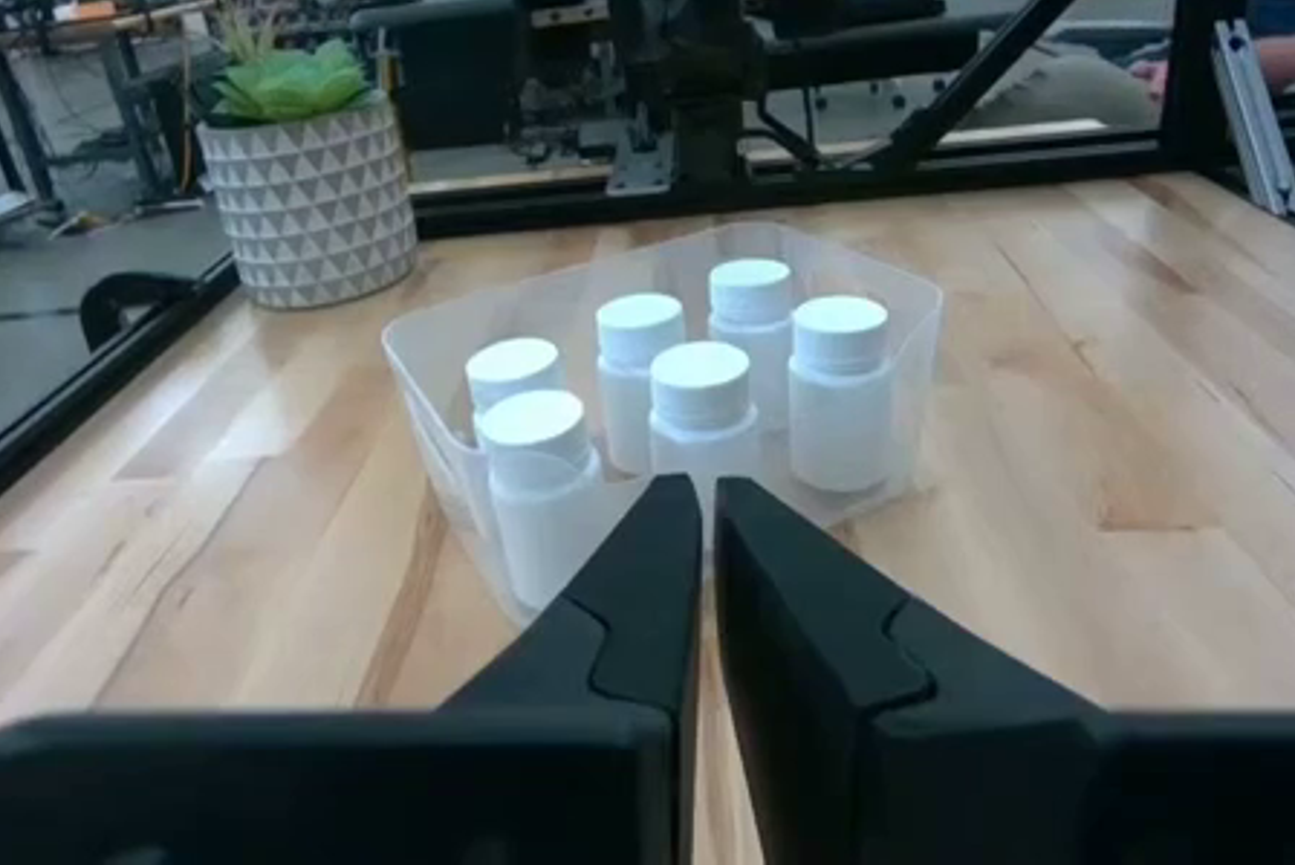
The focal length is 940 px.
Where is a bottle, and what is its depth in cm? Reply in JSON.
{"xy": [839, 374], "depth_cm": 34.7}
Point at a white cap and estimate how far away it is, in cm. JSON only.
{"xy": [700, 371], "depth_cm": 33.4}
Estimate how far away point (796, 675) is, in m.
0.071
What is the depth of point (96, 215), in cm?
360.4
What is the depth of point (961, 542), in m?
0.340
